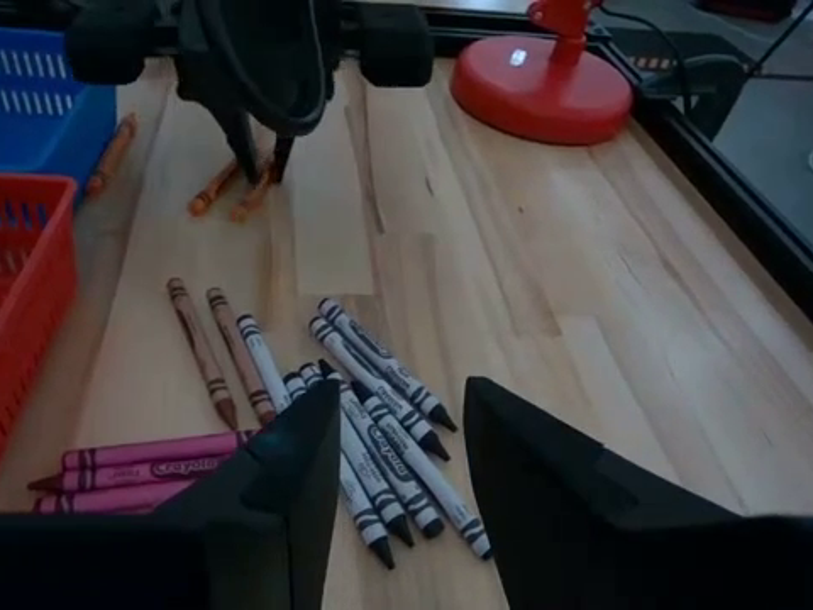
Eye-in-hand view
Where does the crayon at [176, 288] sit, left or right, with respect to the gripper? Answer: left
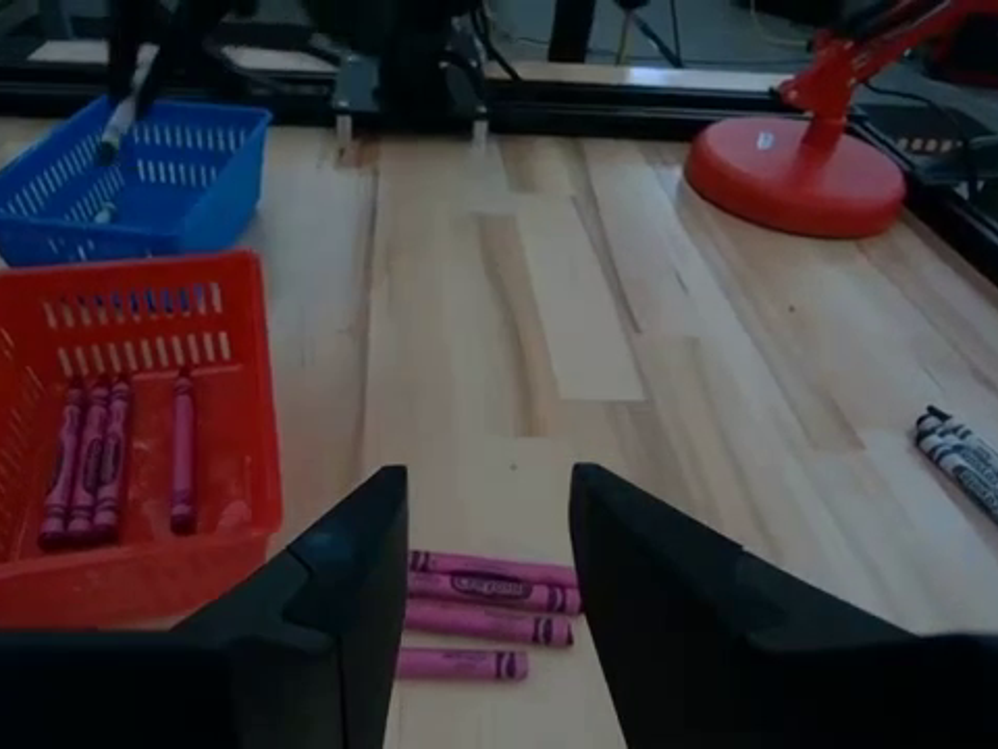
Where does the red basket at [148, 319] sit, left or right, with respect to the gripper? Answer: left
